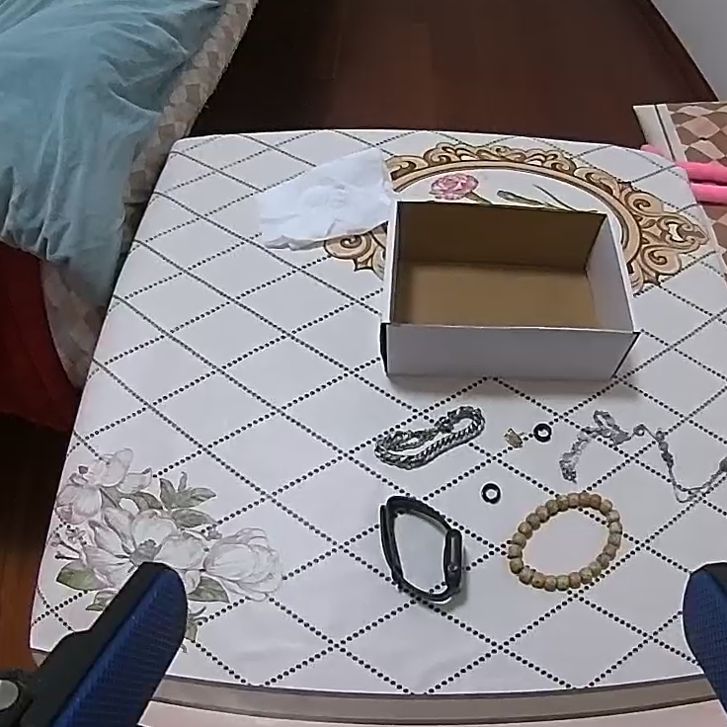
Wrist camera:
Panning which way, right or left, would carry the cardboard box @ <517, 292> out of view before it ever reaches the centre? left
Which vertical rule-of-thirds line is the cardboard box @ <517, 292> farther from: right or left? left
